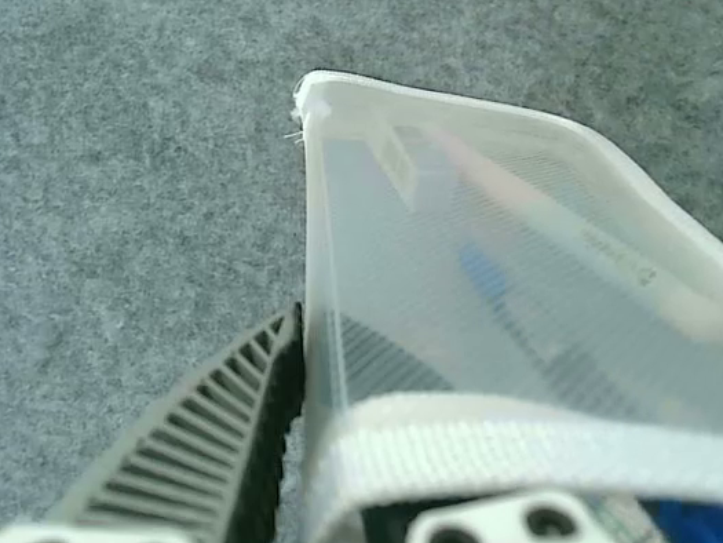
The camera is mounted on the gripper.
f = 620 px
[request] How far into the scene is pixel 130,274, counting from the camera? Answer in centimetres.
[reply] About 25.8 cm.
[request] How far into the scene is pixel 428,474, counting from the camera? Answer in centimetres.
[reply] About 8.2 cm.
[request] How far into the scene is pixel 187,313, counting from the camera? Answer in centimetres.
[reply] About 26.0 cm.
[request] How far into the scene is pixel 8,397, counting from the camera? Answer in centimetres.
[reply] About 25.7 cm.
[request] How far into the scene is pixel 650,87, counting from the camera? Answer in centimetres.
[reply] About 27.1 cm.
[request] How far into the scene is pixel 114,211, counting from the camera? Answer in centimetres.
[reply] About 25.6 cm.
